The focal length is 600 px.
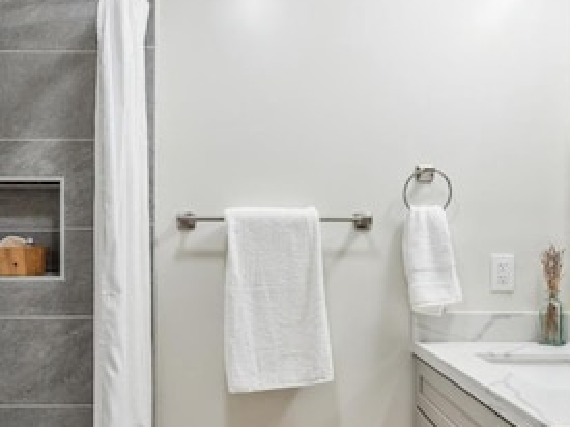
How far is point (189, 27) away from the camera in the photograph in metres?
2.04

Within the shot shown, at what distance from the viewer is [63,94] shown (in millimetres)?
1973

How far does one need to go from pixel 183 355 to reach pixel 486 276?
1045mm

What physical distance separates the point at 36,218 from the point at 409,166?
1.26m

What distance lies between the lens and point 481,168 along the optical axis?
2026mm

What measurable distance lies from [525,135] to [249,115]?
3.04 feet

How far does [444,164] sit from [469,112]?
0.19 metres

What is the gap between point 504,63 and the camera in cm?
205

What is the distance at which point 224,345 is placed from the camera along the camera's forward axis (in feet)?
6.16

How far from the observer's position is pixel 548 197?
2025 mm

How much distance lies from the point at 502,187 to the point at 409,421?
0.84 meters

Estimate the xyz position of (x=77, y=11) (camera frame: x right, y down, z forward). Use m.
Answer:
(-0.68, -0.65, 2.01)

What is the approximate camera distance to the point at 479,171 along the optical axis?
2.03 meters

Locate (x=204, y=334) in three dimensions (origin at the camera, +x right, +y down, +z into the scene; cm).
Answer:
(-27, 41, 198)

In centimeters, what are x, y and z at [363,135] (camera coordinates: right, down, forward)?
(26, -25, 202)

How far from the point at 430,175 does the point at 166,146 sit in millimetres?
881

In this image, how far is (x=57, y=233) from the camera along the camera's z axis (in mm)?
2001

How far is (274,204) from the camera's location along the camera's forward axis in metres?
2.00
